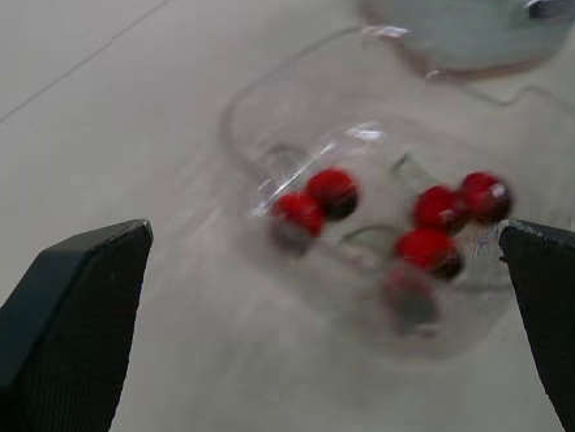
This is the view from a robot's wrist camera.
(1) Say which is more distant from the camera: pixel (214, 183) or pixel (544, 264).
Solution: Pixel (214, 183) is further away.
(2) Looking at this photo, what's the depth of pixel (360, 106)?
Solution: 363 mm or so.
(3) What's the depth to pixel (205, 356)?
Solution: I'd estimate 235 mm.
(4) Pixel (214, 183) is how far from pixel (544, 264)?
Solution: My estimate is 231 mm.
